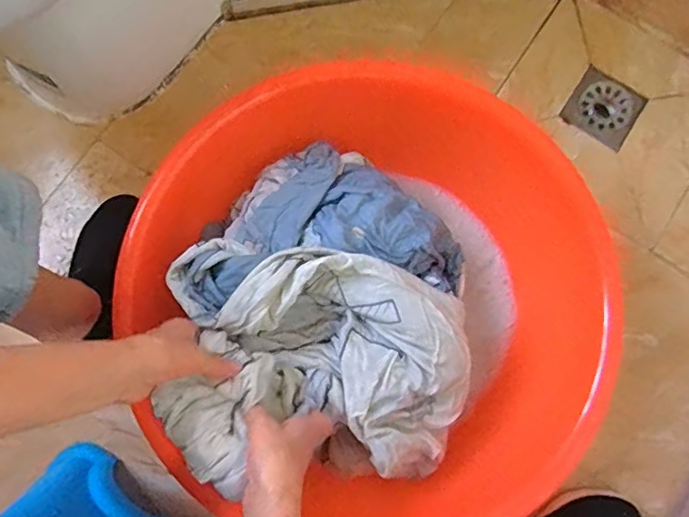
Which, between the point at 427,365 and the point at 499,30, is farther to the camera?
the point at 499,30

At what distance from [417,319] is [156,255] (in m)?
0.303

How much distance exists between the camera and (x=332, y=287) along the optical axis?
0.574 m

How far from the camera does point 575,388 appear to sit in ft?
1.926

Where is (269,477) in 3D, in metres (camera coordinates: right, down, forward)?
(-0.058, 0.169, 0.425)

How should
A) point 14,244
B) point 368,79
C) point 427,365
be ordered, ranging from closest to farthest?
point 14,244 < point 427,365 < point 368,79

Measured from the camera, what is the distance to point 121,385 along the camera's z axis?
1.382 feet

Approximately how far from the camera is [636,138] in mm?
813

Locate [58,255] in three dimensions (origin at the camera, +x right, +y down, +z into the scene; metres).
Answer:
(-0.394, -0.004, 0.760)

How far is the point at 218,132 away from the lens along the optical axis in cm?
62.9

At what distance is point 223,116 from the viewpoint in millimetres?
630

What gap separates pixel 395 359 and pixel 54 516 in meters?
0.374

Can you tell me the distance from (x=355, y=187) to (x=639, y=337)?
0.436 metres

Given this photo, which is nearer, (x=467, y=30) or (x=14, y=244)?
(x=14, y=244)

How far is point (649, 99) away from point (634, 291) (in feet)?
0.980

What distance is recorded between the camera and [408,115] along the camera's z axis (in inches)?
27.03

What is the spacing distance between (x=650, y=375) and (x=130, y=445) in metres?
0.682

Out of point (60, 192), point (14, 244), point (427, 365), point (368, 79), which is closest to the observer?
point (14, 244)

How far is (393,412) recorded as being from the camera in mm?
567

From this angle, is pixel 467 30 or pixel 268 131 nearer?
pixel 268 131

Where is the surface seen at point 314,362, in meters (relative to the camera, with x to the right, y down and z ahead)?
(-0.032, 0.109, 0.581)

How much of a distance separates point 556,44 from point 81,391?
0.791 meters

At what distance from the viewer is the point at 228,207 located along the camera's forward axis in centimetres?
69.4
